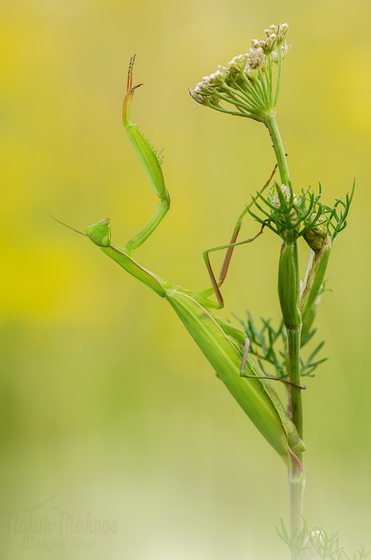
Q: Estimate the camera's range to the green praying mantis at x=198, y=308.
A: Approx. 10.0 centimetres.
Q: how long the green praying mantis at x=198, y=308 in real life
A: Approx. 10.2 centimetres.
